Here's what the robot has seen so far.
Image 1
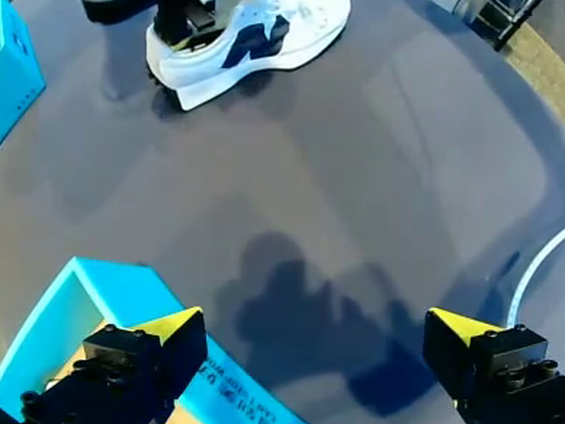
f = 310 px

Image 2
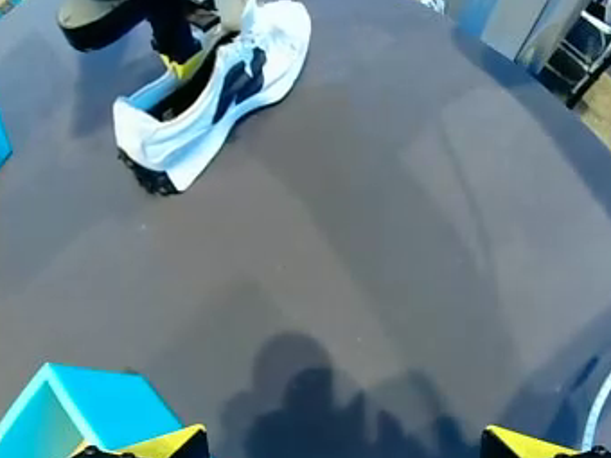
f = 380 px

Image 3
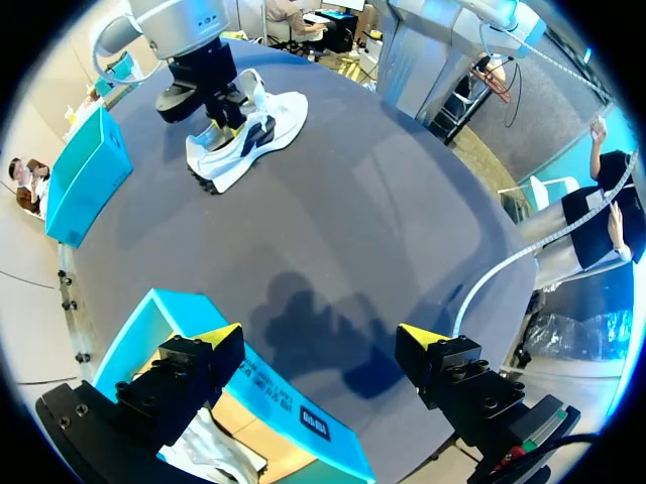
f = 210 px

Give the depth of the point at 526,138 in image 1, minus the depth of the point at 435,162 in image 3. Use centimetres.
-6.7
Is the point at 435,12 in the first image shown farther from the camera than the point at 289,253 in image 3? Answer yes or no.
Yes
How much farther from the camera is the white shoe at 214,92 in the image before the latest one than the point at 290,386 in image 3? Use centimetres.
6.9
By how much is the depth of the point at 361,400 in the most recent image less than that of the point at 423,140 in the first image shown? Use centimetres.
7.3
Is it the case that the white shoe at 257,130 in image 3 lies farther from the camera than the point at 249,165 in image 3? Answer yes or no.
No
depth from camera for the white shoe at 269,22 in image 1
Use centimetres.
32.9
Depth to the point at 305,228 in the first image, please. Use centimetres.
34.7
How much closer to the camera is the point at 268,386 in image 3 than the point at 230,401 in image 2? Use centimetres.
7.7
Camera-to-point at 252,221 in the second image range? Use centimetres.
38.0
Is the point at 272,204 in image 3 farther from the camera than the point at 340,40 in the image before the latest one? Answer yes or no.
No
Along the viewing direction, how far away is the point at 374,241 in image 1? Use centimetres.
34.2
